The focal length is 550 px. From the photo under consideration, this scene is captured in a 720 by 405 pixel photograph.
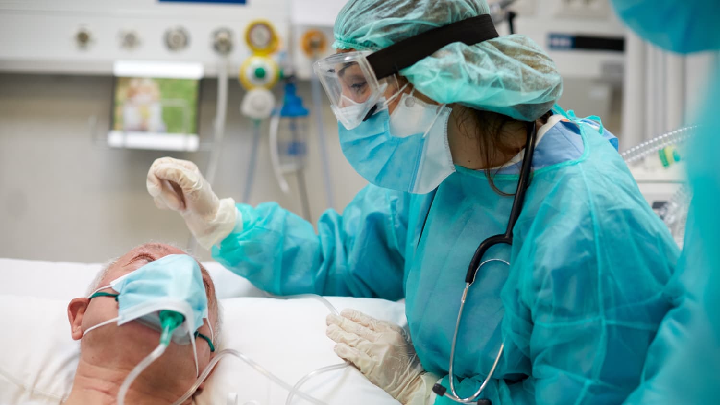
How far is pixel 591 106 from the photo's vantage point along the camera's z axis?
267 centimetres

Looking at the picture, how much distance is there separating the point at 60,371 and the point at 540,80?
1.19 m

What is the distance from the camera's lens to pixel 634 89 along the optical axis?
8.29ft

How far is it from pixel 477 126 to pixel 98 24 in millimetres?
1916

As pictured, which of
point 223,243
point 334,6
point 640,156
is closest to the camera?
point 223,243

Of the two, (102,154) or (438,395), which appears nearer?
(438,395)

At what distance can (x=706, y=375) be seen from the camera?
665mm

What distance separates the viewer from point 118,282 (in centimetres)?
110

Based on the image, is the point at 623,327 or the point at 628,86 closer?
the point at 623,327

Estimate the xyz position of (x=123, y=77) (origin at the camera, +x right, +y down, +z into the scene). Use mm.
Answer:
(-1005, -533, 2342)

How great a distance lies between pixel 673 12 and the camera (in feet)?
2.28

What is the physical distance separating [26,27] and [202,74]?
74 centimetres

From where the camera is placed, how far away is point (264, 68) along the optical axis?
2.26m

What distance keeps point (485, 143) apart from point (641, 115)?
71.3 inches

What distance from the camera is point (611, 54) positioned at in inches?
104

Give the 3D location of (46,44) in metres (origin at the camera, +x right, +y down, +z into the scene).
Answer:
(-1.31, -0.66, 2.31)

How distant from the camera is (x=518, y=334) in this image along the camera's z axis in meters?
1.01

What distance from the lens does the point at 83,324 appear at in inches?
44.5

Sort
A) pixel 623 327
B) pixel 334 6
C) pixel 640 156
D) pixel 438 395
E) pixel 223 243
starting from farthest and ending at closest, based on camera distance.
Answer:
pixel 334 6
pixel 640 156
pixel 223 243
pixel 438 395
pixel 623 327

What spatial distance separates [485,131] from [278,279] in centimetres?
73

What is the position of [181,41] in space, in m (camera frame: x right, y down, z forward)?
(-0.77, -0.69, 2.36)

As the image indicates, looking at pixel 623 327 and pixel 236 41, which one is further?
pixel 236 41

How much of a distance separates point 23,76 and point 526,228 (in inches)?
92.0
